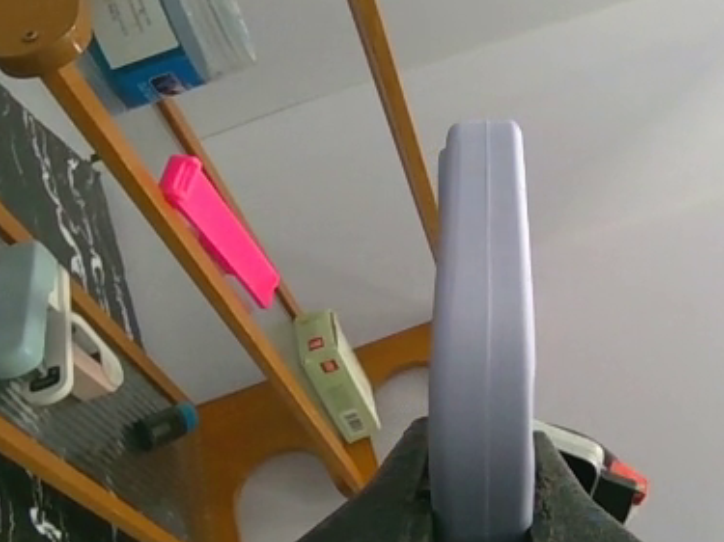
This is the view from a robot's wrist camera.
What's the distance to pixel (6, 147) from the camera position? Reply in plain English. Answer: Around 703 mm.
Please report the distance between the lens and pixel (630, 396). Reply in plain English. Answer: 752 mm, roughly.
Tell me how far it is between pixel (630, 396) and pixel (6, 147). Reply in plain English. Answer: Looks like 564 mm.
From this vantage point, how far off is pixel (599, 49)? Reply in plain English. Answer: The camera is 875 mm from pixel (599, 49).
